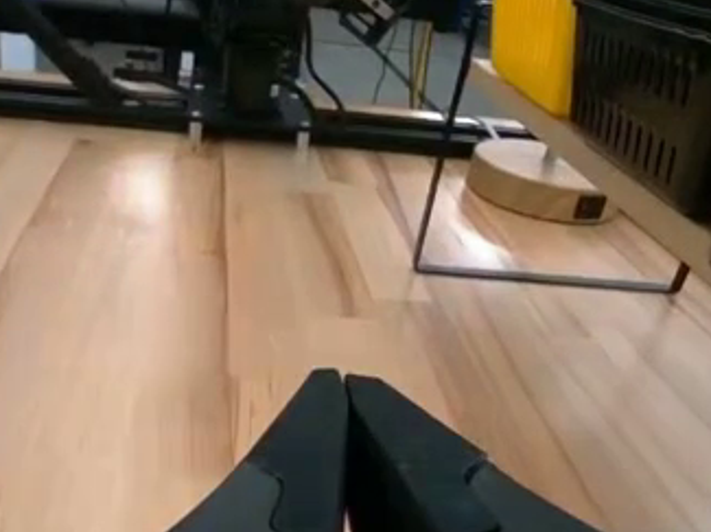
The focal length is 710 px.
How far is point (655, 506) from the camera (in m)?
0.328
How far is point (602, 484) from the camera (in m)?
0.336
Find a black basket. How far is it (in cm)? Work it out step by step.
Location: (663, 73)
Endpoints: (629, 170), (670, 22)
Size in the image = sqrt((670 - 629)^2 + (170 - 22)^2) = 154 px
Physical size ≈ 5.2 cm
Depth = focal length * physical size / size in the image = 710 * 5.2 / 154 = 24.0 cm
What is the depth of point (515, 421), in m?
0.369
